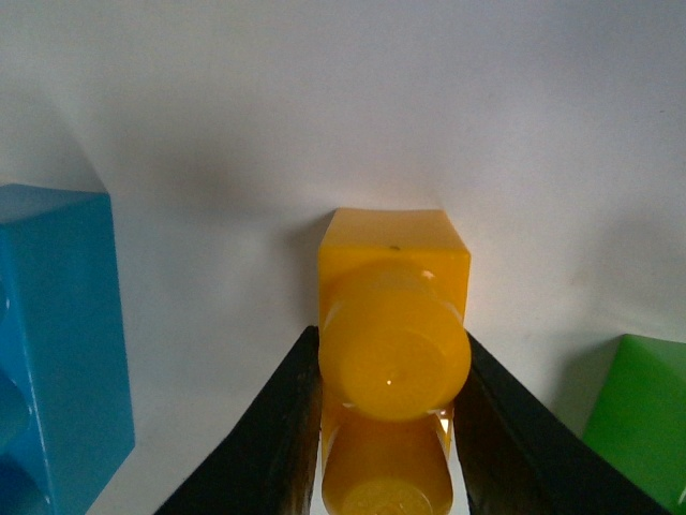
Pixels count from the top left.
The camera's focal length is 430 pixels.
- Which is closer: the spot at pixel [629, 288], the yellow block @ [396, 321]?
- the yellow block @ [396, 321]
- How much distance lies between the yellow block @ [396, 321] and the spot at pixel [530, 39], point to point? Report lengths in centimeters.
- approximately 8.2 cm
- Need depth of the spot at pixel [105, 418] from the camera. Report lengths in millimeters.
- approximately 137 mm
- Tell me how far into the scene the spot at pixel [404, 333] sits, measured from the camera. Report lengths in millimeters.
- approximately 72 mm
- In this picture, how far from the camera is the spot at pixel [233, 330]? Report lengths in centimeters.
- approximately 14.0 cm
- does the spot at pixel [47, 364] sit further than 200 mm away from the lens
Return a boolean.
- false
